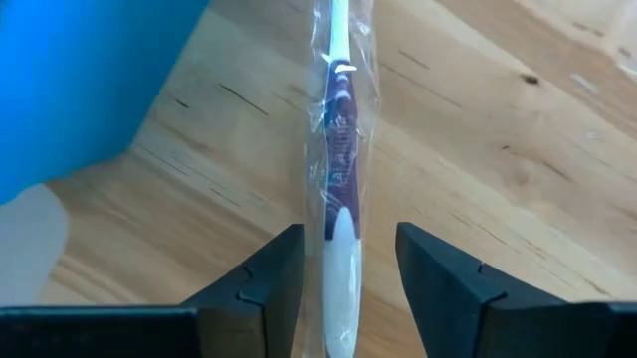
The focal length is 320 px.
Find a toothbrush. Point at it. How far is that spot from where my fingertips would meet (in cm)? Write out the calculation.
Where the fingertips would meet: at (356, 234), depth: about 10.9 cm
Toothbrush: at (341, 259), depth: about 12.0 cm
Forward = object depth - fingertip depth = 12.0 - 10.9 = 1.1 cm
Right of the fingertips: about -0.4 cm
Down from the fingertips: about 1.1 cm
Distance = sqrt(forward^2 + right^2 + down^2) = sqrt(1.1^2 + (-0.4)^2 + 1.1^2) = 1.6 cm
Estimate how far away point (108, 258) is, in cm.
12.3
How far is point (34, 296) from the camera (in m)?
0.124
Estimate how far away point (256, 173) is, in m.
0.121
